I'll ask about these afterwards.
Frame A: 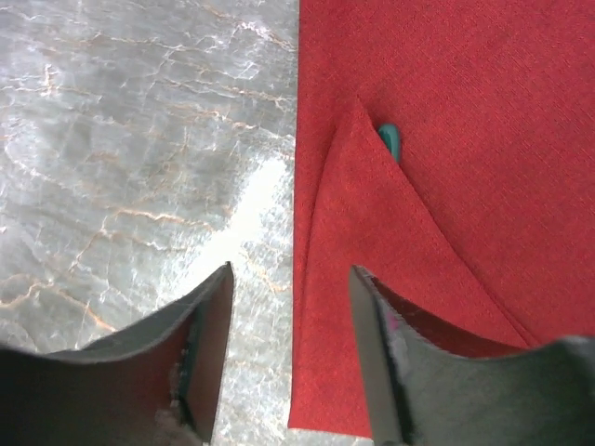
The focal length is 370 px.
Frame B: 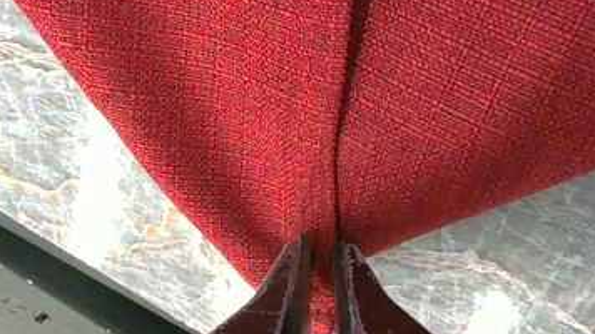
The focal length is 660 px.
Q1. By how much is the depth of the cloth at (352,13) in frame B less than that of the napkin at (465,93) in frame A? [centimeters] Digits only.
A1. 9.8

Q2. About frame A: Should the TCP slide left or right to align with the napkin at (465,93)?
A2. right

